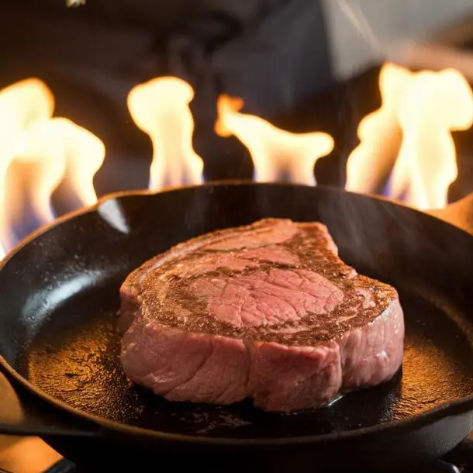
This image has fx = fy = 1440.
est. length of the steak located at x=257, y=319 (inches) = 5.5
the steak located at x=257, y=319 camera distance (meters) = 0.714
